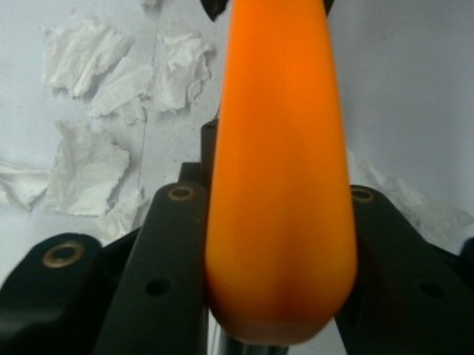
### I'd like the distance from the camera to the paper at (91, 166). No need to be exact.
Approximately 19 centimetres

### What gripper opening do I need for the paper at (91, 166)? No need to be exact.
Approximately 4 centimetres

